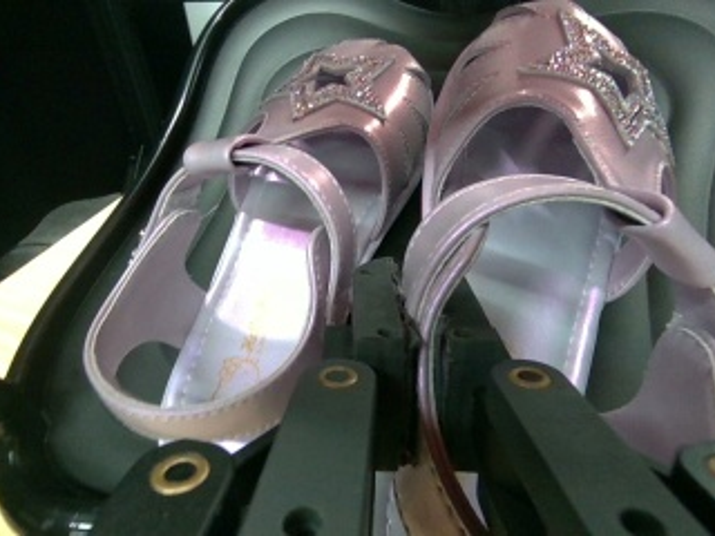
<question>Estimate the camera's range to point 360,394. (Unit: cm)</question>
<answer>I'd say 6.7 cm.</answer>
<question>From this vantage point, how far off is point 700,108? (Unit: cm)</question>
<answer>Looks like 18.4 cm.</answer>
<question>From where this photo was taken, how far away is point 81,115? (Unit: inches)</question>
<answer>62.3 in.</answer>
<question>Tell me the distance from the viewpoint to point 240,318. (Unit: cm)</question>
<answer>17.1 cm, roughly.</answer>
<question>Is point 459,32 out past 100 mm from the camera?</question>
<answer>Yes.</answer>
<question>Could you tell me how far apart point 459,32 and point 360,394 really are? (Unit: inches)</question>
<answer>8.5 in or so.</answer>
